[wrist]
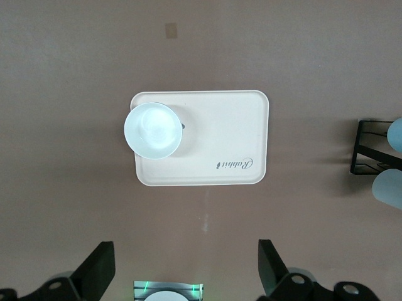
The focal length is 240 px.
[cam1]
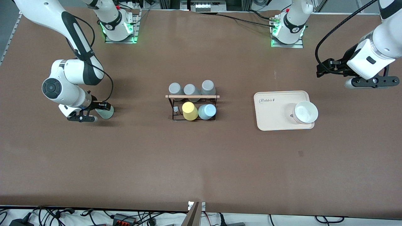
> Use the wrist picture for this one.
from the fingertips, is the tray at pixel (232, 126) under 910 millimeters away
yes
